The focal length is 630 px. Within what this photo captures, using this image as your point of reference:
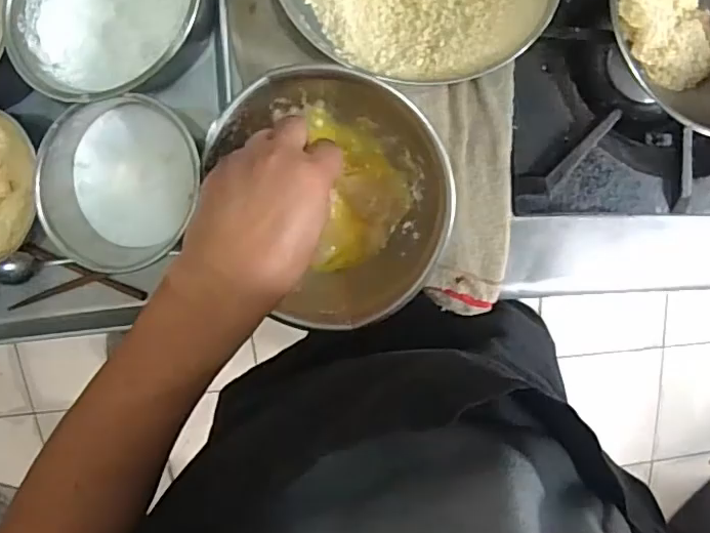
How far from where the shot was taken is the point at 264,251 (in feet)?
1.179

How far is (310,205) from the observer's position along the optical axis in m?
0.369

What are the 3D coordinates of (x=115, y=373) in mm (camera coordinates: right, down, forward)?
(-135, 56, 334)

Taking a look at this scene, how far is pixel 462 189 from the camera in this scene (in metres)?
0.484

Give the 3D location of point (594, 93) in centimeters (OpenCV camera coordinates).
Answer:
(21.2, -16.3, 52.9)

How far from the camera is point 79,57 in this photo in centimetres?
41.5

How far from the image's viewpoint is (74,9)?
41.2 centimetres

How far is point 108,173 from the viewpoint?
17.83 inches

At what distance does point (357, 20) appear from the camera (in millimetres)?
432

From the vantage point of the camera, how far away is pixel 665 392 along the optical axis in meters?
1.329

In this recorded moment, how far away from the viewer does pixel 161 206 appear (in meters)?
0.454
